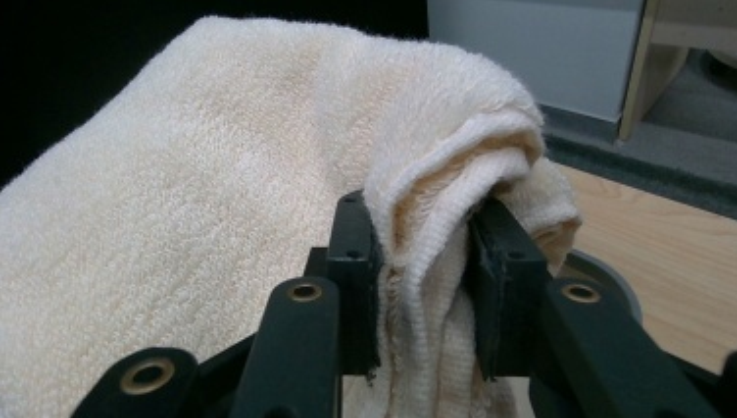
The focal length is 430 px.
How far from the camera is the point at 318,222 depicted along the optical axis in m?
0.10

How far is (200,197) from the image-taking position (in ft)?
0.32

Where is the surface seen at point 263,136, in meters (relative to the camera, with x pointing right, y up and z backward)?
(-0.025, 0.018, -0.104)

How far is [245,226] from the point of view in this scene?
9.6 centimetres

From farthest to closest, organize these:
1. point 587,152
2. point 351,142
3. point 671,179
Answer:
point 587,152 → point 671,179 → point 351,142

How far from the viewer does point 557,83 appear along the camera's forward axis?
1.34 m

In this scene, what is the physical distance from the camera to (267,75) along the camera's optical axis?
0.11m

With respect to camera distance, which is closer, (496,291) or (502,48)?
(496,291)

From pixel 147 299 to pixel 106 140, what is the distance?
0.144 ft

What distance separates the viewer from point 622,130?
1.32m

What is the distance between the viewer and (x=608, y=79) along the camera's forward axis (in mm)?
1235

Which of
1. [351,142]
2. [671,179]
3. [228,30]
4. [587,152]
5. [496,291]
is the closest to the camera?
[496,291]

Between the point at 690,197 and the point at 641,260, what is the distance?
1.07m

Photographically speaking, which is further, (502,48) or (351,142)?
(502,48)

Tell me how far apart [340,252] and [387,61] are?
4.5 centimetres

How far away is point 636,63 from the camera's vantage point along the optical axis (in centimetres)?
116.6

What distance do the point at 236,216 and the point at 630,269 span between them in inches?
12.85

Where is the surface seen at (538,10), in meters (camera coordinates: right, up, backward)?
(0.499, 0.583, -1.221)

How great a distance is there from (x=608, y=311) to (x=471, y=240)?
2.8cm

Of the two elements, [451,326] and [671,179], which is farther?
[671,179]

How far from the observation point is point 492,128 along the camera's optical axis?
7.8cm

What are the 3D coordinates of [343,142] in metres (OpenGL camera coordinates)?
(-0.005, 0.015, -0.095)

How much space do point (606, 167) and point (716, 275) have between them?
1128mm
